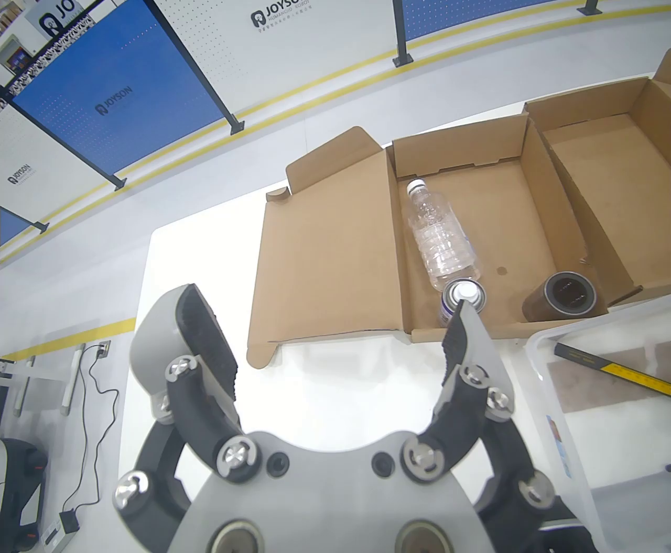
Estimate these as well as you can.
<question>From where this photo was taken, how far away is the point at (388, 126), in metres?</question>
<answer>1.63 metres</answer>
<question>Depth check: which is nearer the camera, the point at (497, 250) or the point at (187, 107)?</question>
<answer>the point at (497, 250)</answer>
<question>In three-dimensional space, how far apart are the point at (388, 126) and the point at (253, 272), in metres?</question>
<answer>1.63 metres</answer>
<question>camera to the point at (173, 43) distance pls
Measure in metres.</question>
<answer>1.62 metres</answer>
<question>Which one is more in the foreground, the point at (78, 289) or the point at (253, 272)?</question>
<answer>the point at (253, 272)</answer>
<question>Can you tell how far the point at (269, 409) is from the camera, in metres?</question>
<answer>0.39 metres</answer>
